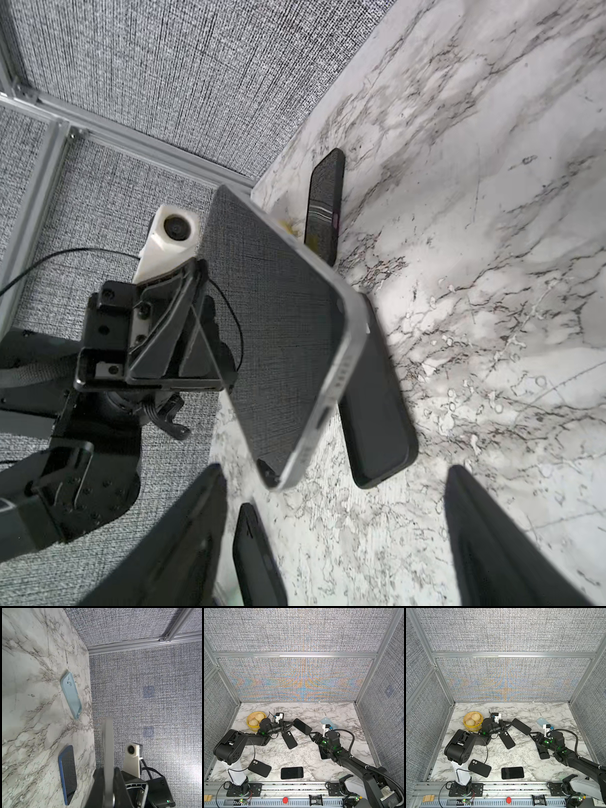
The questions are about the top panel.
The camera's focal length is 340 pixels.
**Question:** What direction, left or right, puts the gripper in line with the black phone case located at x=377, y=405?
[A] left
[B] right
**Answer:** [B]

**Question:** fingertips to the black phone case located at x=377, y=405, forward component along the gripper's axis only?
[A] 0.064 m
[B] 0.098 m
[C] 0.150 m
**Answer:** [C]

